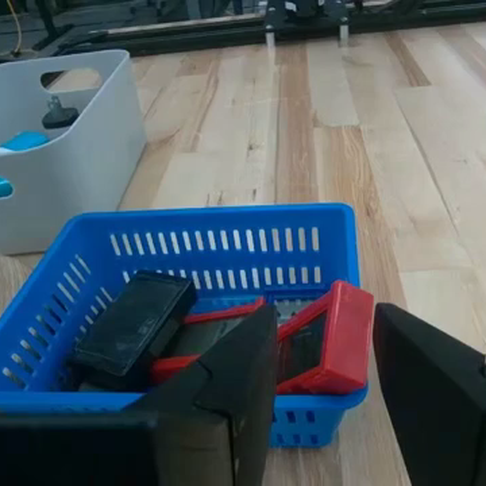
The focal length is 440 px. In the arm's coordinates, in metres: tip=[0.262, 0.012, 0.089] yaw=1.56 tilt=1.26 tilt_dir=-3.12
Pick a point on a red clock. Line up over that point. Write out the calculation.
Red clock: pixel (331, 338)
Where the gripper would land: (338, 421)
Error right in the image ≈ 0.000 m
Error up in the image ≈ 0.020 m
Image right, in the arm's axes = (cos(yaw), sin(yaw)) = (cos(1.56), sin(1.56)) = (0.011, 1.000)
Image up, in the arm's axes = (-sin(yaw), cos(yaw)) = (-1.000, 0.011)
Move = error right × image right + error up × image up = 0.000 × (0.011, 1.000) + 0.020 × (-1.000, 0.011) = (-0.020, 0.000) m
Goal = tip + move = (0.262, 0.012) + (-0.020, 0.000) = (0.242, 0.012) m
Distance to move = √((-0.020)² + 0.000²) = 0.02000 m
Lined up to begin with (within 0.02 m)? 0.02000 ≥ 0.02, so no
